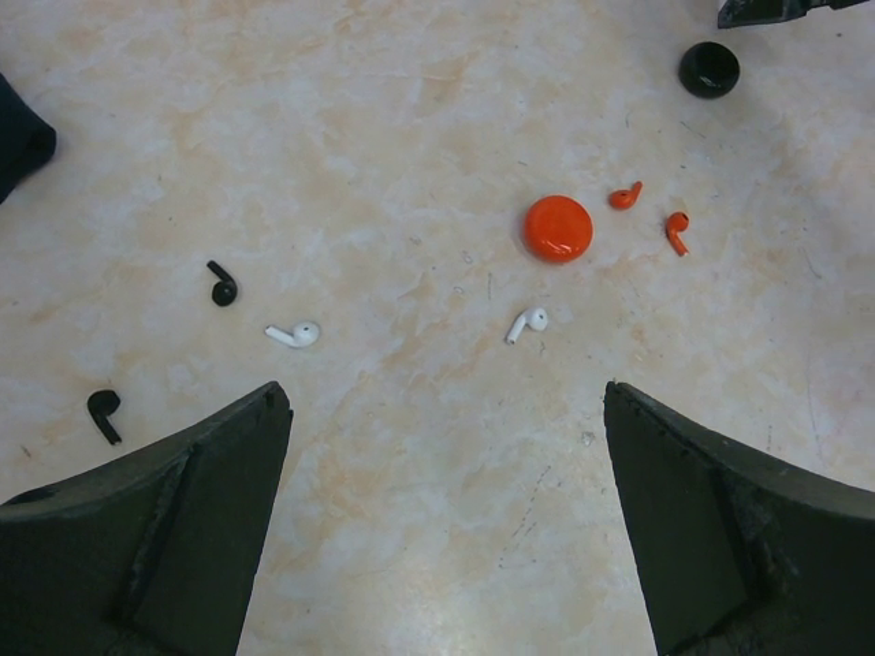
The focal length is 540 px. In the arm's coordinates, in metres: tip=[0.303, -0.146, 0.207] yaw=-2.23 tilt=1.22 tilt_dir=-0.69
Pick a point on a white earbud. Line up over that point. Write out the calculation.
White earbud: pixel (533, 317)
Spot straight below the gripper: (420, 466)
Offset right in the picture ≈ 0.074 m
Offset up in the picture ≈ 0.097 m
Picture right, in the arm's axes = (cos(yaw), sin(yaw)) = (cos(-2.23), sin(-2.23)) = (-0.612, -0.790)
Picture up, in the arm's axes = (-sin(yaw), cos(yaw)) = (0.790, -0.612)
Move = offset right × picture right + offset up × picture up = 0.074 × (-0.612, -0.790) + 0.097 × (0.790, -0.612) = (0.031, -0.118) m
Target = tip + move = (0.303, -0.146) + (0.031, -0.118) = (0.334, -0.264) m
Distance to move = √(0.031² + (-0.118)²) = 0.122 m
Lined up before moving (within 0.02 m)? 0.122 ≥ 0.02, so no
